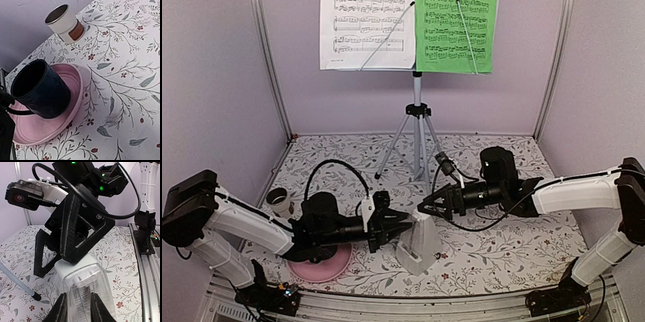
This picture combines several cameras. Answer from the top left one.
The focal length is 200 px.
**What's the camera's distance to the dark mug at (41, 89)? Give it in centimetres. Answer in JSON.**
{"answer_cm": 33.0}

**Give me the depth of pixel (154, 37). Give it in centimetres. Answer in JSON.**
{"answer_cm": 37.3}

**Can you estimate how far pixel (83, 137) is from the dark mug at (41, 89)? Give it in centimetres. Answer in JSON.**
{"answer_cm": 10.6}

